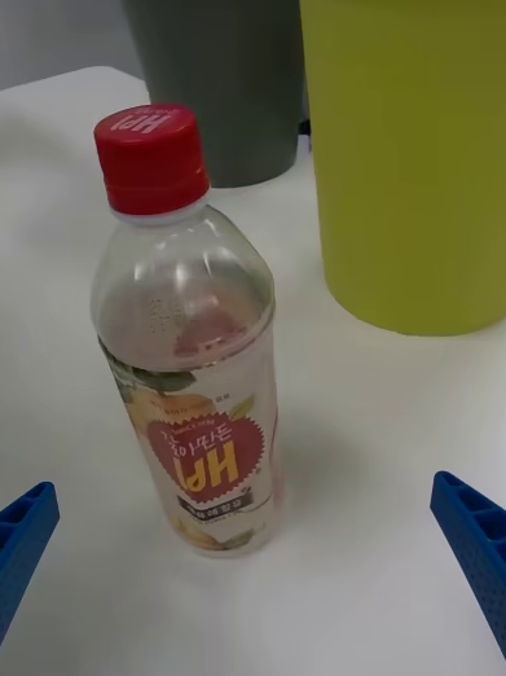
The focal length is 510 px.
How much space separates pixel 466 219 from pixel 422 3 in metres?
0.120

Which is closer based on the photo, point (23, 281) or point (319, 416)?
point (319, 416)

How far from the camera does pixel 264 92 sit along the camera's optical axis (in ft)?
1.678

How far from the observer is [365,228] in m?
0.337

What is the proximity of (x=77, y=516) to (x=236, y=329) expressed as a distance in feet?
0.604

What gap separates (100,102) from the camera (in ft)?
2.737

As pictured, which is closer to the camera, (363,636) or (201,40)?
(363,636)

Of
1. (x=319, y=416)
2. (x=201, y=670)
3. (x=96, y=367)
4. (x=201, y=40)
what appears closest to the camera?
(x=201, y=670)

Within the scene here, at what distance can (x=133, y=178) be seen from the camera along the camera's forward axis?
5.58 inches

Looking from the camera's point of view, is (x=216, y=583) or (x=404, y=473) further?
(x=404, y=473)

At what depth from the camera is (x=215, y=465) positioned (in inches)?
8.30

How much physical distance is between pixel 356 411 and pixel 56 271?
0.310 metres

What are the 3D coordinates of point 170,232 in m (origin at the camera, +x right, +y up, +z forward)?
(-0.025, 0.032, 0.155)

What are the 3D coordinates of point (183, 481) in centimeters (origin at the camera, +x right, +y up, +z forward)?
(-3.0, -6.1, 21.7)

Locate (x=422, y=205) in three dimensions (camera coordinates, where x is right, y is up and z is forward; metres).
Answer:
(0.101, 0.079, 0.303)

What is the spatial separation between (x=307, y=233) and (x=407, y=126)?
0.224 m

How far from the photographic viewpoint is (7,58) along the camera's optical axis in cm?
173.1

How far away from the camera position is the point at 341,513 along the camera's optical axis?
280 millimetres

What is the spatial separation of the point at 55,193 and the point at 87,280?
19.9cm

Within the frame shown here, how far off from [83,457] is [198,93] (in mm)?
370

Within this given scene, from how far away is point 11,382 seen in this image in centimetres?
36.9

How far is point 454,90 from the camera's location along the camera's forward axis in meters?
0.250

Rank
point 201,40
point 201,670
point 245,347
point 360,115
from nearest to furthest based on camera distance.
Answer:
1. point 245,347
2. point 201,670
3. point 360,115
4. point 201,40
